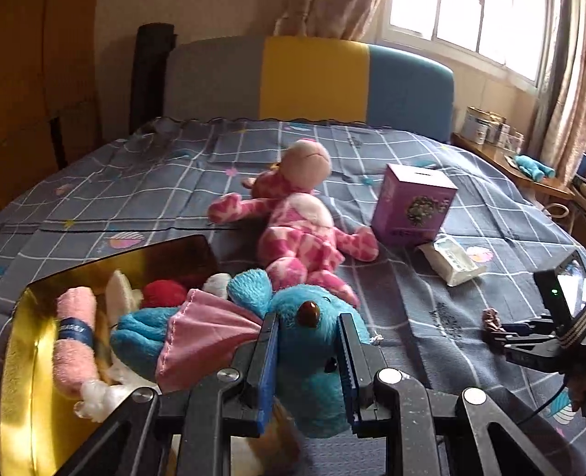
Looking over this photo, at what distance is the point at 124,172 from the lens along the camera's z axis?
2.056 feet

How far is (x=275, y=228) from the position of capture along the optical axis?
30.2 cm

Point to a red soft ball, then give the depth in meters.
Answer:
[165, 294], 0.273 meters

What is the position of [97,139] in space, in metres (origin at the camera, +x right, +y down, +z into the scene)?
(-0.995, -0.503, 1.126)

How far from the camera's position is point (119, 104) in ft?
3.618

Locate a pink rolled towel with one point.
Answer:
(72, 349)

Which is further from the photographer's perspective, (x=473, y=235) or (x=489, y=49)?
(x=489, y=49)

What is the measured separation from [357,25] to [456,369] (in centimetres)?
114.8

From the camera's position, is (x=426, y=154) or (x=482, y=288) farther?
(x=426, y=154)

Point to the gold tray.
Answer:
(19,390)

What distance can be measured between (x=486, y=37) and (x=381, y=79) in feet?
2.986

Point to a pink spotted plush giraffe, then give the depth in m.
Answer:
(304,229), 0.309 m

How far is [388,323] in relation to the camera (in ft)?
1.011

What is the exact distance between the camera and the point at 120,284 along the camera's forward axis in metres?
0.273

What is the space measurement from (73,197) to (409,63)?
1152 millimetres

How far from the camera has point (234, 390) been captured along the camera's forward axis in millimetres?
71

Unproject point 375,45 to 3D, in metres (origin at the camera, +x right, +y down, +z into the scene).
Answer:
(0.305, -0.739, 0.866)

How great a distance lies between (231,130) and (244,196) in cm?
35.8

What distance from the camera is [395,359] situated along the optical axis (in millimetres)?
268

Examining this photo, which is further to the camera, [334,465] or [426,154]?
[426,154]

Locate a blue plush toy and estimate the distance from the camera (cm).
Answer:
(309, 340), 10.9 cm

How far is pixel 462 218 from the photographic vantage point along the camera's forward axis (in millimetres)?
525
